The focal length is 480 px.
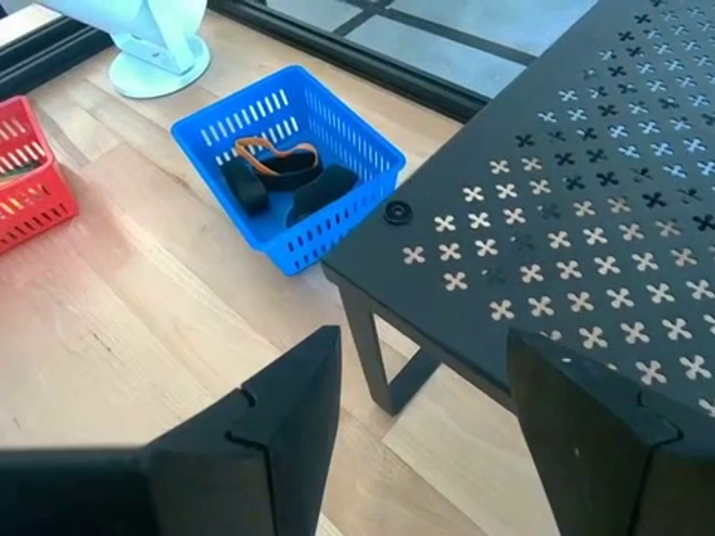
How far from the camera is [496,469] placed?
252 millimetres

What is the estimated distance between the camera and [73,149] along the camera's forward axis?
46.6cm

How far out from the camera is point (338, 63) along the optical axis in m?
0.48

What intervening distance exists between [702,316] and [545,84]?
0.11 meters

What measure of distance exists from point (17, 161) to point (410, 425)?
41.6 centimetres

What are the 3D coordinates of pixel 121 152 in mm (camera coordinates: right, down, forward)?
(-216, -106, 453)

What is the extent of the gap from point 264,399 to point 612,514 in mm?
52

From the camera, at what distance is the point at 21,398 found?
323 mm

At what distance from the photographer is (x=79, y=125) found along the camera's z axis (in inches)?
19.17

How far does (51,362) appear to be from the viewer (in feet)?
1.10

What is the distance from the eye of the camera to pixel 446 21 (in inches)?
79.59

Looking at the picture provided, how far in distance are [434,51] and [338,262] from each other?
197.9 centimetres

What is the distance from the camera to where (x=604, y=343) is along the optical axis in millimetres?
126

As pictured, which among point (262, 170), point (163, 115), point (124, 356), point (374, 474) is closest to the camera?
point (374, 474)

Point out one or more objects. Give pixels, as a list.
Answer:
- band (276, 170)

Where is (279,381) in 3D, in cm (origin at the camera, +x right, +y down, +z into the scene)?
(-1.2, 1.8, 7.7)

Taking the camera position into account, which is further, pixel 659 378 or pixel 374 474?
pixel 374 474

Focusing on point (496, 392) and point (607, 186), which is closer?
point (496, 392)
